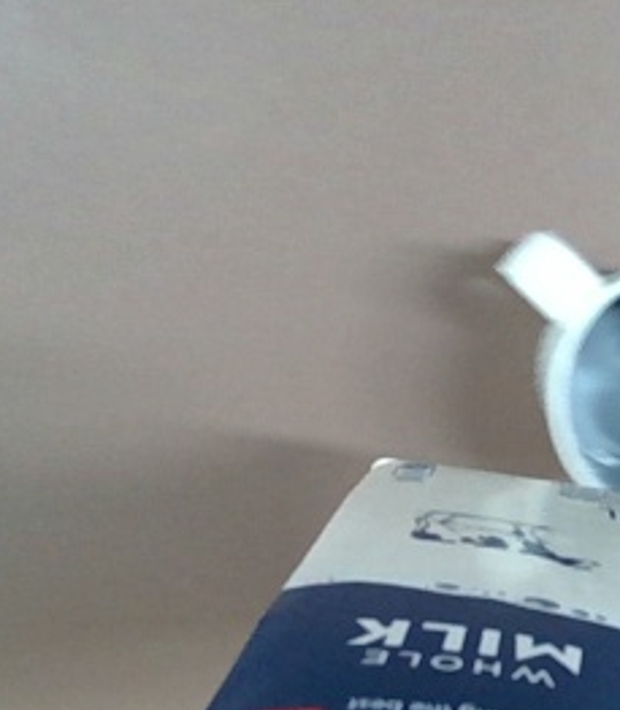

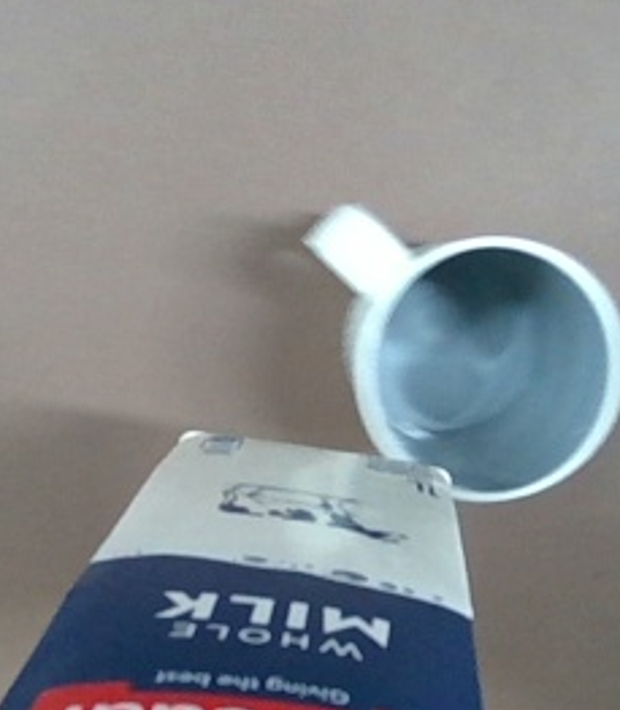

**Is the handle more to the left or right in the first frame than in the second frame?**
Right.

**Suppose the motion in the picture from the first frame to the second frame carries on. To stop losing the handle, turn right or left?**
Left.

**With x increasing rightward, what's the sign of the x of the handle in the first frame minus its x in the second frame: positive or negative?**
Positive.

